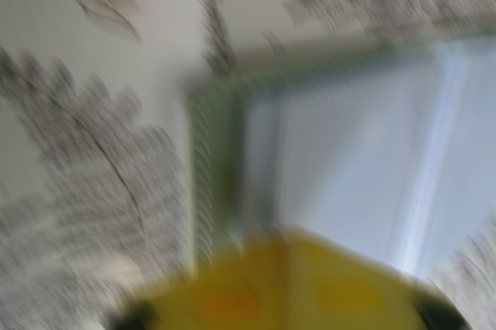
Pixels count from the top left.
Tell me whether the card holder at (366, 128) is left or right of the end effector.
Easy: right.
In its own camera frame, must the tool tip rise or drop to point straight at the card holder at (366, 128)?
Needs to go up.
